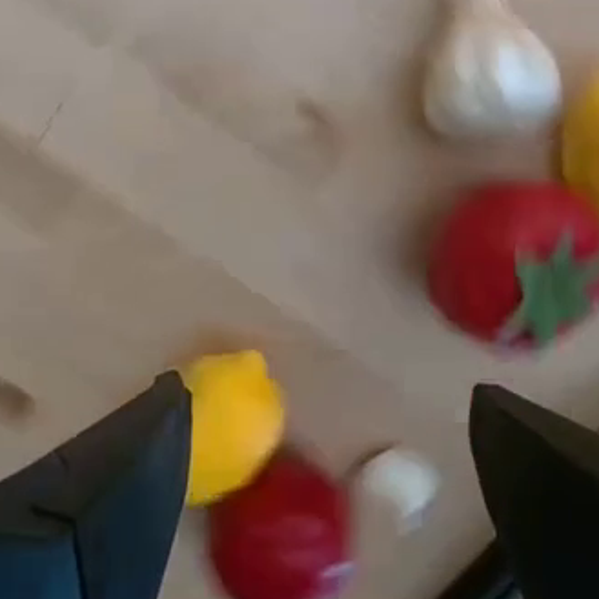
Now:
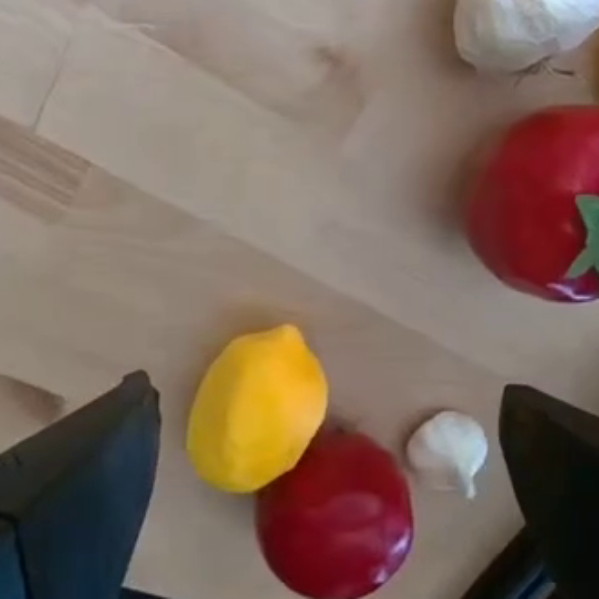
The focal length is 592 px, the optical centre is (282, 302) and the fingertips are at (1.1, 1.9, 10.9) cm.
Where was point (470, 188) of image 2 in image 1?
[432, 242]
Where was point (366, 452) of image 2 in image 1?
[316, 478]
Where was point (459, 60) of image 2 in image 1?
[429, 130]
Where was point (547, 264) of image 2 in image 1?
[491, 316]
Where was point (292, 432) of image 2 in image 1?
[248, 452]
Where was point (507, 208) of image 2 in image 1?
[462, 262]
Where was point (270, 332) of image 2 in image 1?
[235, 355]
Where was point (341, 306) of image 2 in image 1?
[304, 338]
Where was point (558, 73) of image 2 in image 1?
[516, 149]
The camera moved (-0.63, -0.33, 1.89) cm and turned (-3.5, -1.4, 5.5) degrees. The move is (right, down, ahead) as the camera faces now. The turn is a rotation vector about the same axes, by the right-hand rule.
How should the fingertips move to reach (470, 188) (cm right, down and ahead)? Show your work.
Same point in image 1: (432, 242)
Lens distortion: small
Without the rotation = (432, 242) rotated by (3.5, 1.4, -5.5) degrees = (441, 190)
Parallax in x = 441 - 470 = -29 px
Pixels from centre = 441 - 282 = 159 px
Depth = (focal length × move right - pixels from centre × move ahead) / parallax = (592 × (-0.63) - 159 × 1.89) / (-29) = (-372.96 - 300.51) / (-29) = -673.47 / (-29) = 23.2 cm
Right of the camera = (x - centre x) × depth / focal length = (470 - 282) × 23.2 / 592 = 7.4 cm
Down from the camera = (y - centre y) × depth / focal length = (188 - 302) × 23.2 / 592 = -4.5 cm
Offset = (right, down, depth) - fingertips = (7.4, -4.5, 23.2) - (1.1, 1.9, 10.9) = (6.3, -6.4, 12.3) cm
Between the fingers? no
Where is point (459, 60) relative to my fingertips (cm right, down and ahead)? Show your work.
Same point in image 1: (429, 130)
Lens distortion: small
Without the rotation = (429, 130) rotated by (3.5, 1.4, -5.5) degrees = (428, 74)
Parallax in x = 428 - 459 = -31 px
Pixels from centre = 428 - 282 = 146 px
Depth = (focal length × move right - pixels from centre × move ahead) / parallax = (592 × (-0.63) - 146 × 1.89) / (-31) = (-372.96 - 275.94) / (-31) = -648.9 / (-31) = 20.9 cm
Right of the camera = (x - centre x) × depth / focal length = (459 - 282) × 20.9 / 592 = 6.2 cm
Down from the camera = (y - centre y) × depth / focal length = (60 - 302) × 20.9 / 592 = -8.5 cm
Offset = (right, down, depth) - fingertips = (6.2, -8.5, 20.9) - (1.1, 1.9, 10.9) = (5.1, -10.4, 10.0) cm
Between the fingers? no
